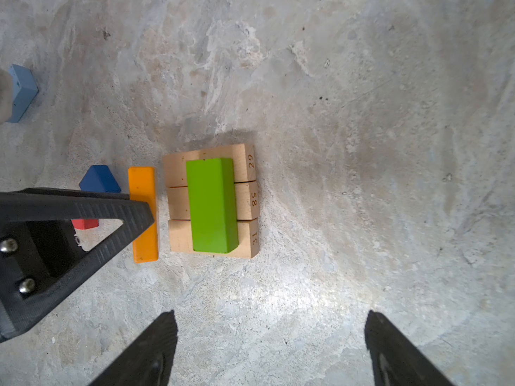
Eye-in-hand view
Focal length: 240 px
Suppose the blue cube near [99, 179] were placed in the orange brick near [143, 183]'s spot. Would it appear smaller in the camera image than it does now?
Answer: No
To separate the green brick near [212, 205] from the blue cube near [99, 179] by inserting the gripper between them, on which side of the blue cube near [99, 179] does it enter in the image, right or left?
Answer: Right
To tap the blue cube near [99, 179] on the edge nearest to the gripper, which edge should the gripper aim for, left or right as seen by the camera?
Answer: Right
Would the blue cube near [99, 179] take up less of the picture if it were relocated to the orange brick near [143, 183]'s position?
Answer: No
